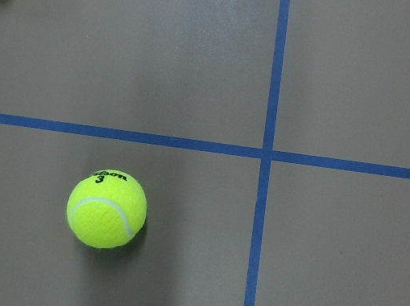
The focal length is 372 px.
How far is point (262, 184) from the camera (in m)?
0.37
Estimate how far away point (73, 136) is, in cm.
37.6
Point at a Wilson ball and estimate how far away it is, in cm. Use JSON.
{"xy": [107, 209], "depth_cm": 30.3}
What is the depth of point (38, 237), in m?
0.36
